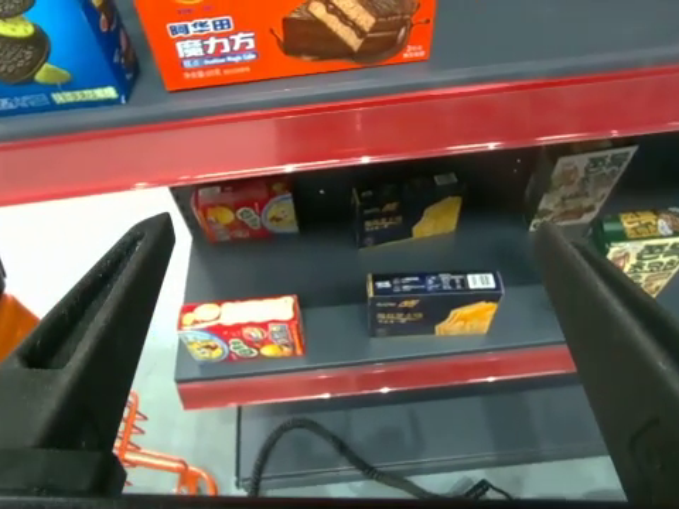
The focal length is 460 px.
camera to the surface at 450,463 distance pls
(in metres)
0.933 m.

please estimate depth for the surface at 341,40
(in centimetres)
28.2 cm.

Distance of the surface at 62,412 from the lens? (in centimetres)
7.3 cm.

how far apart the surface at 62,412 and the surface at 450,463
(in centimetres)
97.8 cm.

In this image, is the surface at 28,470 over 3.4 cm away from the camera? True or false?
True.

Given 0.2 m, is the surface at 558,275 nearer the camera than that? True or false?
True.

